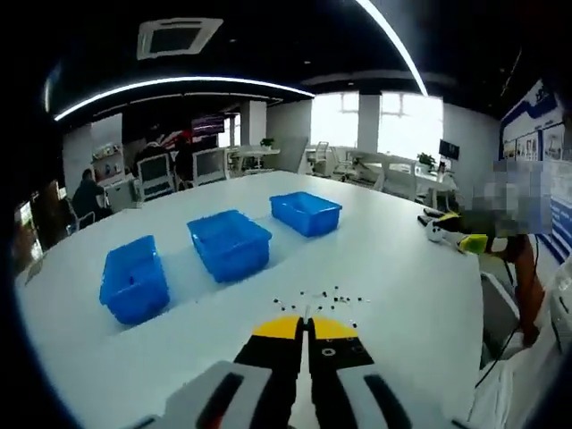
The picture puts the white table at 402,268 at a depth of 0.33 m.
The depth of point 360,242 is 0.42 m.
The 3D distance between point 360,242 and the white table at 402,268 comes to 0.12 m.
The z-distance from the camera to point 295,252 is 0.38 m.
As the crow flies, point 407,139 to point 238,106 is 5.26 m.
The range from the camera to point 352,82 is 3.42 m.
From where the picture was taken, point 365,180 is about 4.45 m away.
